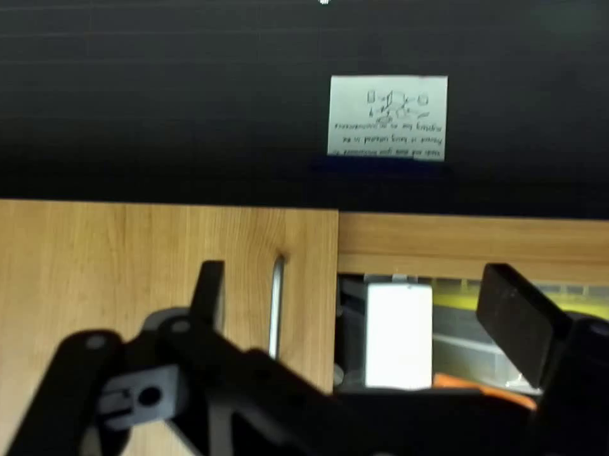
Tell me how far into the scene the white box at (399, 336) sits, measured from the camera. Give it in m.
0.466 m

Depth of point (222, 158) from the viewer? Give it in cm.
70.2 cm

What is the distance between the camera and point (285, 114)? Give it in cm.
70.8 cm

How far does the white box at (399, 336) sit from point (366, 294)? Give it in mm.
51 mm

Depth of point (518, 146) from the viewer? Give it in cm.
69.6 cm

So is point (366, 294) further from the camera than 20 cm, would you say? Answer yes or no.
Yes

